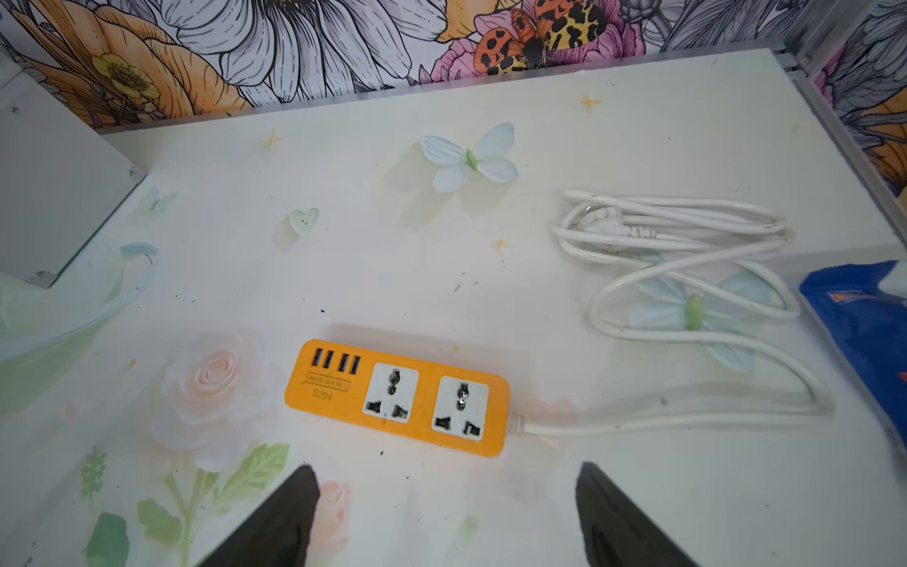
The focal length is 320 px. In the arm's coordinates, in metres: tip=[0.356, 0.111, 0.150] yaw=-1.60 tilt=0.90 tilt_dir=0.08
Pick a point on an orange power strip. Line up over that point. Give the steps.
Orange power strip: pixel (439, 404)
Going straight down, the gripper lands at: (474, 464)
Error right in the image ≈ -0.021 m
Error up in the image ≈ 0.034 m
Image right, in the arm's axes = (cos(yaw), sin(yaw)) = (cos(-1.60), sin(-1.60)) = (-0.029, -1.000)
Image up, in the arm's axes = (-sin(yaw), cos(yaw)) = (1.000, -0.029)
Move = error right × image right + error up × image up = -0.021 × (-0.029, -1.000) + 0.034 × (1.000, -0.029) = (0.035, 0.020) m
New position = tip + move = (0.356, 0.111) + (0.035, 0.020) = (0.391, 0.131) m
Distance to move = √(0.035² + 0.020²) = 0.040 m
Lined up to begin with (within 0.02 m)? 0.040 ≥ 0.02, so no
